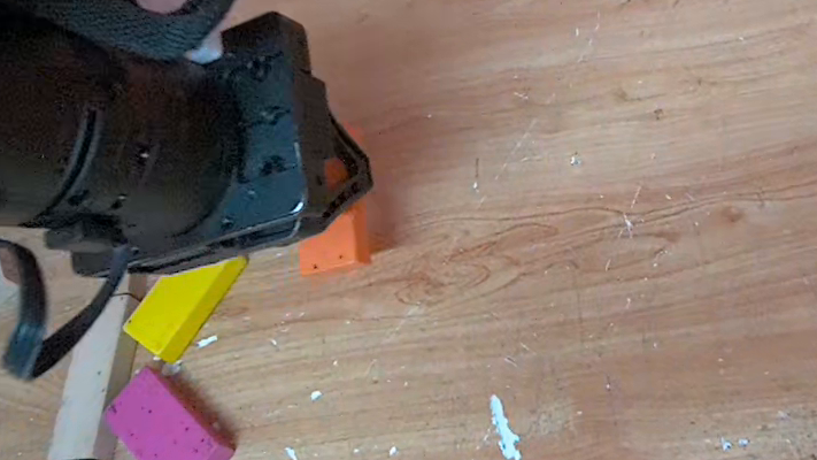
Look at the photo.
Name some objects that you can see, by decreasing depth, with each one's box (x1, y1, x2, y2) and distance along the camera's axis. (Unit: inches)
- orange block: [299, 201, 372, 275]; 15.2 in
- yellow block: [124, 258, 247, 362]; 15.1 in

